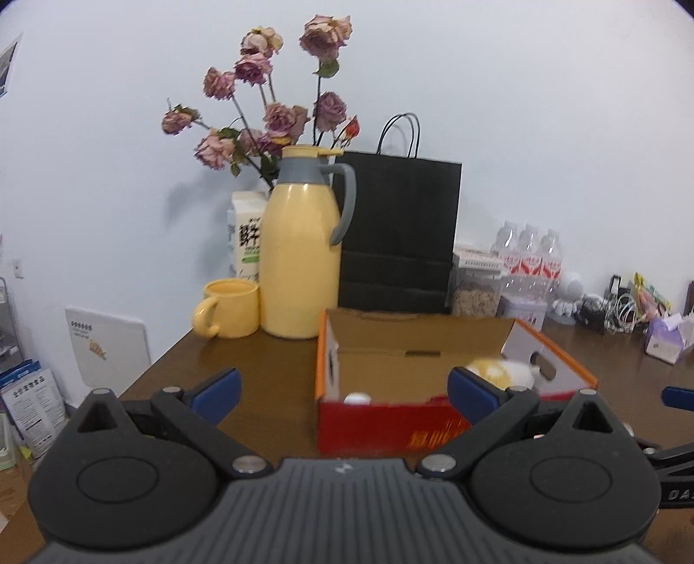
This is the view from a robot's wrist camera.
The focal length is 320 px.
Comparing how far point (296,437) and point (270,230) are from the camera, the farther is point (270,230).
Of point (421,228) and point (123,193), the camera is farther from point (123,193).
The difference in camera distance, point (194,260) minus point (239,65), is 381 millimetres.
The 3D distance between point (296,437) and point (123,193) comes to 847 millimetres.
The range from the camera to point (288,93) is 654 millimetres.
